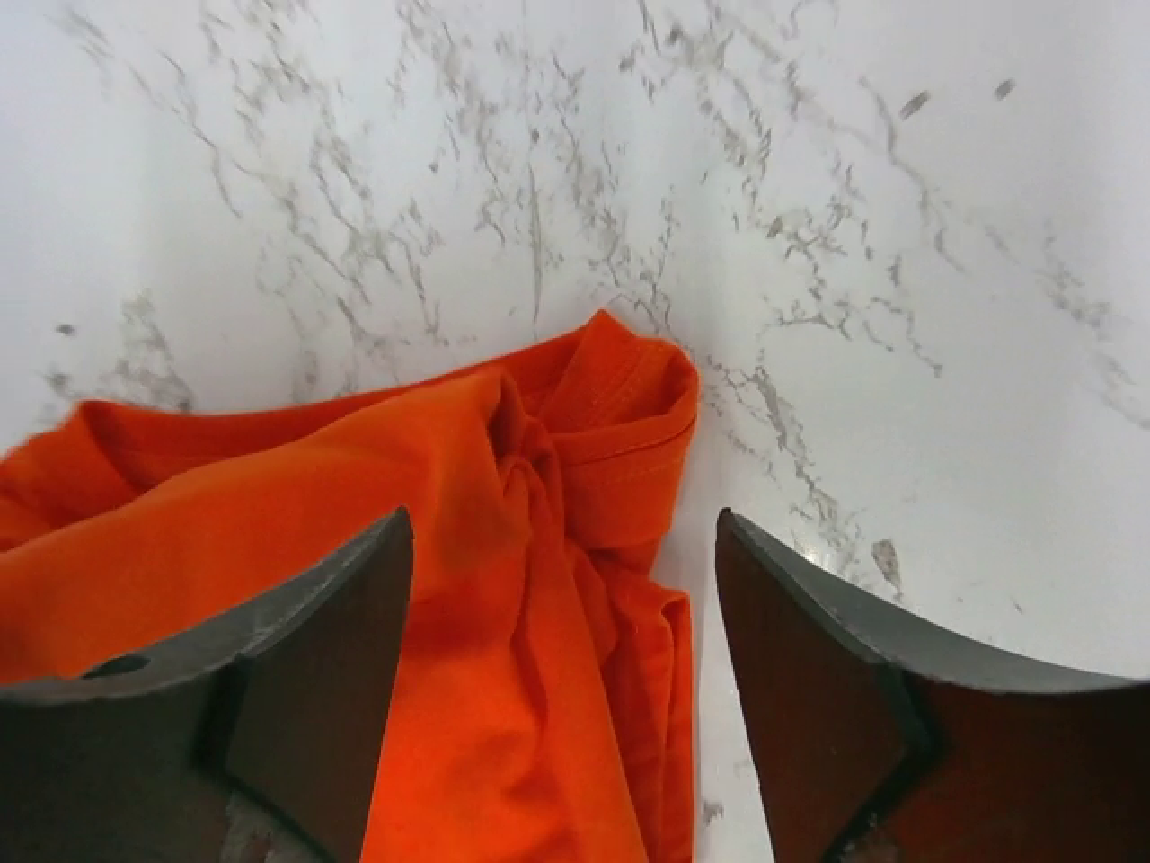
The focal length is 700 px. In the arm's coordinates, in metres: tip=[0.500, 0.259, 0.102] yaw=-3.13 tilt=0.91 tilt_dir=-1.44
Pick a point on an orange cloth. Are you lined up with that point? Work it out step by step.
Orange cloth: at (536, 747)
Going straight down, the gripper lands at: (597, 510)
Error right in the image ≈ -0.017 m
Error up in the image ≈ -0.068 m
Image right, in the arm's axes = (cos(yaw), sin(yaw)) = (cos(-3.13), sin(-3.13)) = (-1.000, -0.012)
Image up, in the arm's axes = (-sin(yaw), cos(yaw)) = (0.012, -1.000)
Move = error right · image right + error up · image up = -0.017 · (-1.000, -0.012) + (-0.068) · (0.012, -1.000) = (0.016, 0.068) m
Target = tip + move = (0.500, 0.259) + (0.016, 0.068) = (0.516, 0.327) m
Distance to move = √(0.016² + 0.068²) = 0.070 m
Lined up (within 0.02 m)? 0.070 ≥ 0.02, so no
